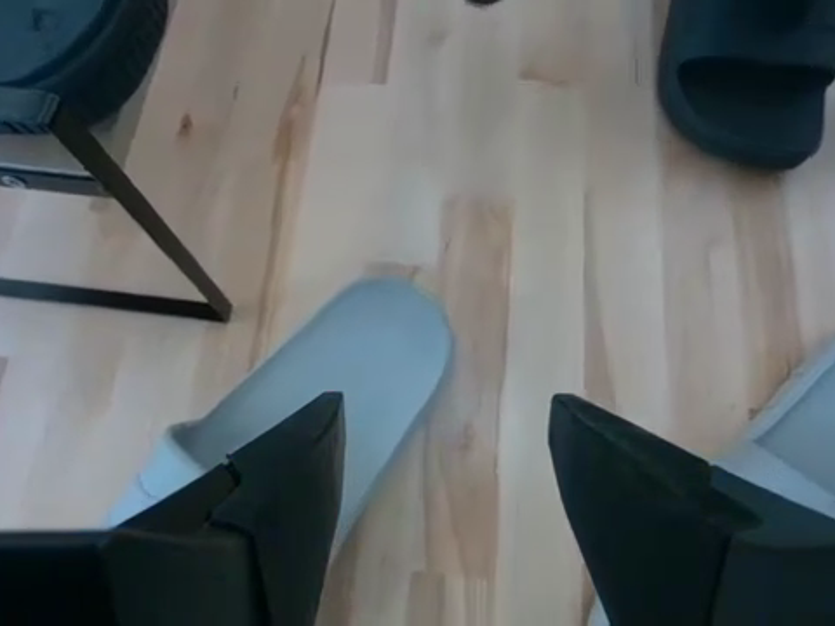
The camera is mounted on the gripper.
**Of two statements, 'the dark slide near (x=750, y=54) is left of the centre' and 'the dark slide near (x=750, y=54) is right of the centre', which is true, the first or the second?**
The second.

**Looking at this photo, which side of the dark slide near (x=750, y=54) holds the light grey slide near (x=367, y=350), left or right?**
Left.

